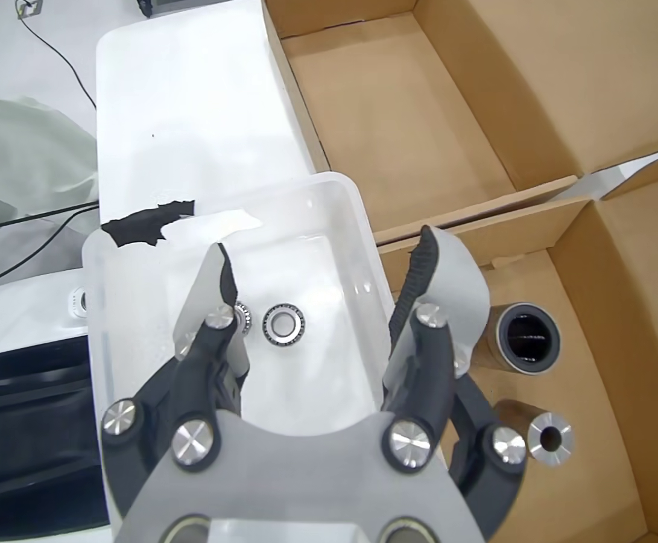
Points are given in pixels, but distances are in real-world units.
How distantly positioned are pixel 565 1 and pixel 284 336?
440 millimetres

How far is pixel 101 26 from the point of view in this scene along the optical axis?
99.5 centimetres

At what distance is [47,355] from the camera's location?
0.493m

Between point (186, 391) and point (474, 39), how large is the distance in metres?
0.405

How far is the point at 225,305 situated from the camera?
0.091m

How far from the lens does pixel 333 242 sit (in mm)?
283

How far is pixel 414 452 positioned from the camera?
0.190 feet

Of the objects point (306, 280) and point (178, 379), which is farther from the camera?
point (306, 280)

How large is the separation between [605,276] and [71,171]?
2.445 ft

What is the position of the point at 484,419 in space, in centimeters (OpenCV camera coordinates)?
(4.0, 3.9, 7.8)

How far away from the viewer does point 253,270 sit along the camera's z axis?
0.921 ft

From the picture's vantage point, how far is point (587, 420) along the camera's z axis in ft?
0.860

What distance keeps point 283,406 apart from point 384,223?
19.6cm

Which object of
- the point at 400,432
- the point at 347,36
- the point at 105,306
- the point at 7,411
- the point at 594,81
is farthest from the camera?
the point at 7,411

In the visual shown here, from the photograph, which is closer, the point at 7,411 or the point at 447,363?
the point at 447,363

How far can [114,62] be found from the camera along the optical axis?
1.055 feet

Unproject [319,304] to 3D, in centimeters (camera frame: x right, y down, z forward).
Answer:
(-1.0, 3.1, 27.8)
